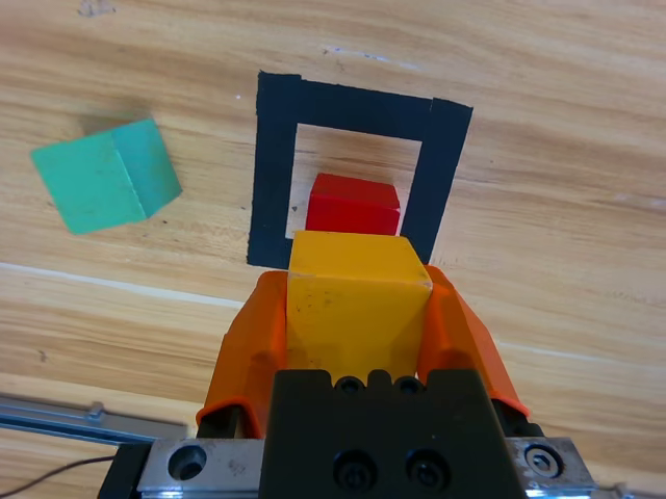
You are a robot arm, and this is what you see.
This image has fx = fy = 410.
[request] Between the dark tape square near <274, 165> and the teal-green cube near <105, 174>, which is at greater depth?
[reply] The dark tape square
[request] How far is the teal-green cube near <105, 174> away from the red cube near <354, 205>?
[reply] 10.8 cm
[request] Any idea how wide the teal-green cube near <105, 174> is?
[reply] 5.5 cm
[request] Please report the distance between the lens and the yellow cube near <356, 301>.
[reply] 12.3 cm
[request] please estimate depth for the red cube near <354, 205>
[reply] 17.5 cm
